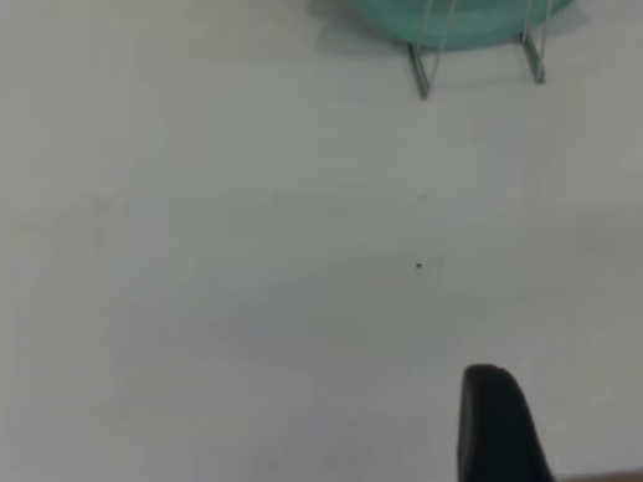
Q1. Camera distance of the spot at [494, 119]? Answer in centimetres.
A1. It's about 53.7 centimeters away.

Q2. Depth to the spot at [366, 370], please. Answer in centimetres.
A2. 45.3 centimeters from the camera.

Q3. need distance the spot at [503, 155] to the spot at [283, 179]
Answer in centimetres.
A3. It comes to 15.2 centimeters.

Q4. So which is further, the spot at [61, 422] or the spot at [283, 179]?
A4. The spot at [283, 179] is the more distant one.

